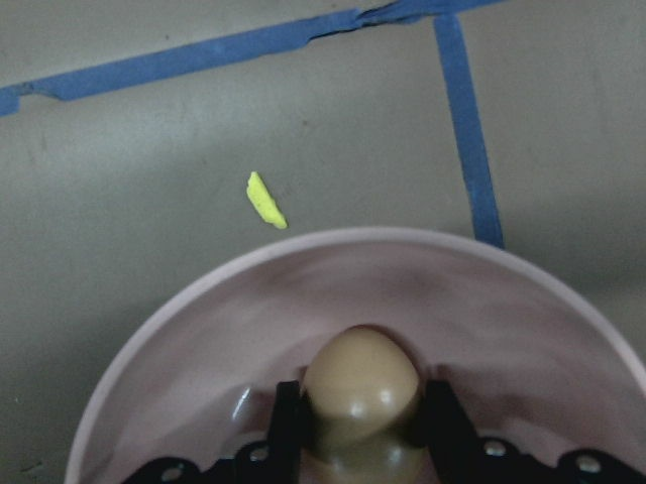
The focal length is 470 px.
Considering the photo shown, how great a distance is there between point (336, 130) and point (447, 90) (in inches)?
1.66

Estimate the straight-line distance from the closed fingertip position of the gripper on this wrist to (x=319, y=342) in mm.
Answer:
27

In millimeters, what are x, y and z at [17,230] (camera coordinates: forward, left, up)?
(171, 114, 4)

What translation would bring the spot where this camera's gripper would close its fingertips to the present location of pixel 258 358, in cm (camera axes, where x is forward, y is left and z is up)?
(0.0, 3.5, 1.8)

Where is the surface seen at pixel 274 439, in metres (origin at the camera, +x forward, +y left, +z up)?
(0.119, 0.014, -0.051)

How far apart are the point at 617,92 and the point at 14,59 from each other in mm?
217

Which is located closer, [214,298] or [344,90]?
[214,298]

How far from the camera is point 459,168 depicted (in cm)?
16.9

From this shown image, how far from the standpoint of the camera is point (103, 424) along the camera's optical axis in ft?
0.403

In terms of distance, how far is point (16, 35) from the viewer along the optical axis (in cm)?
16.5

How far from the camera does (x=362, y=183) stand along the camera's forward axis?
0.554 feet

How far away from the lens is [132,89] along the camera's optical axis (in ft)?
0.548

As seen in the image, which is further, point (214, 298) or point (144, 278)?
point (144, 278)

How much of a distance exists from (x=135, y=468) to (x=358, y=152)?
0.404ft

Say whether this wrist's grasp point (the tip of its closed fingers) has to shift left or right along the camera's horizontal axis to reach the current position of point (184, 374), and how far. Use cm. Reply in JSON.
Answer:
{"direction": "left", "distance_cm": 5.7}

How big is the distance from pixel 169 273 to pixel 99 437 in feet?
0.210

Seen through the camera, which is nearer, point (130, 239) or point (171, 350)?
point (171, 350)

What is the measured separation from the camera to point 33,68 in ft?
0.545

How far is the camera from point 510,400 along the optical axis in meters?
0.149

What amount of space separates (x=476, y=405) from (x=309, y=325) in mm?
63

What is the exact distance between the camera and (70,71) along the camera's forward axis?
16.6 centimetres

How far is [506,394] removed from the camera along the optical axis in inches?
5.87

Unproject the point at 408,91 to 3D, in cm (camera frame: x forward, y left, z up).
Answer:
(16.7, -2.9, 5.4)

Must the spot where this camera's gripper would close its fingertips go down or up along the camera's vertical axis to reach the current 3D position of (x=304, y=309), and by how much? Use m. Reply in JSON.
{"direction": "up", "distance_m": 0.035}

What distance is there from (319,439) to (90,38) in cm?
15.7
